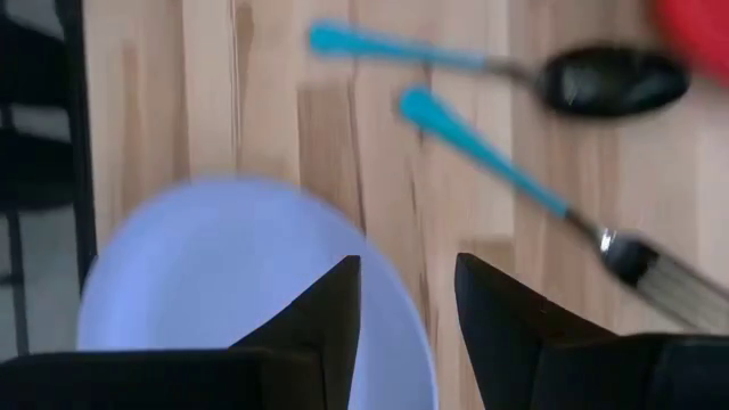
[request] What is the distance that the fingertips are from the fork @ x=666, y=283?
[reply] 6.4 in
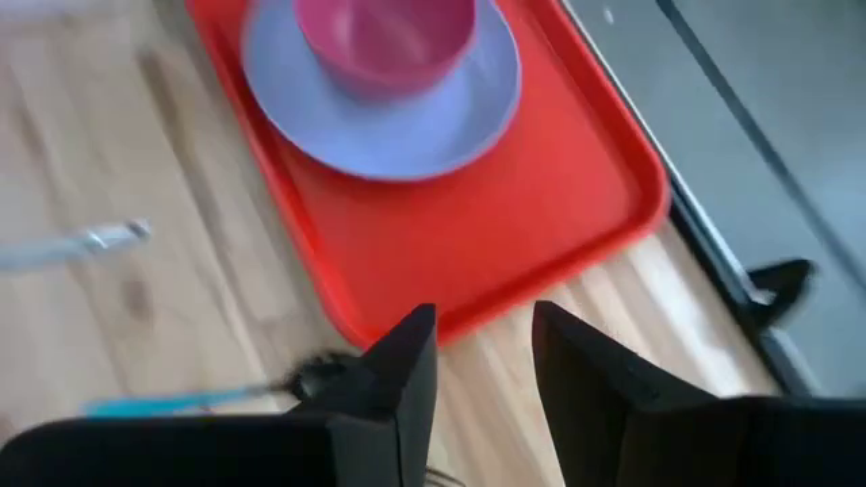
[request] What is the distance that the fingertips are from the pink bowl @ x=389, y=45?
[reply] 14.6 in
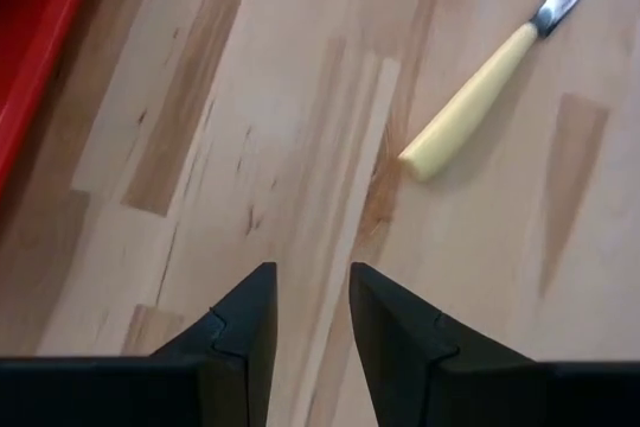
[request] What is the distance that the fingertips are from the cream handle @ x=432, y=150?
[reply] 4.3 in
